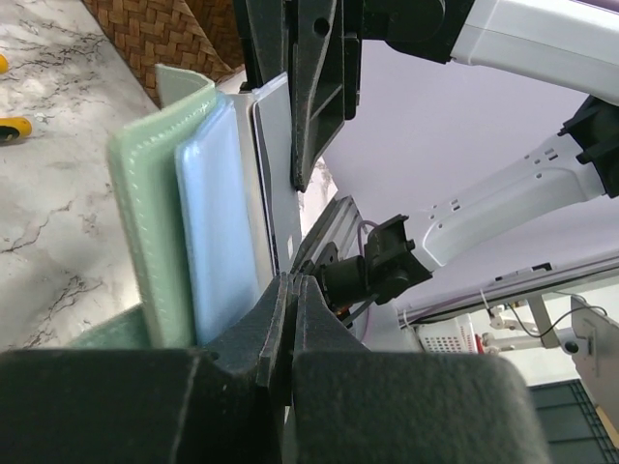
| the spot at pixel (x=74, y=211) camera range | 240 millimeters |
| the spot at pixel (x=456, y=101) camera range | 678 millimeters |
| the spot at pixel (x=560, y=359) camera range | 2521 millimeters |
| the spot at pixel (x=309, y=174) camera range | 205 millimeters |
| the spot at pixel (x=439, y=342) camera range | 911 millimeters |
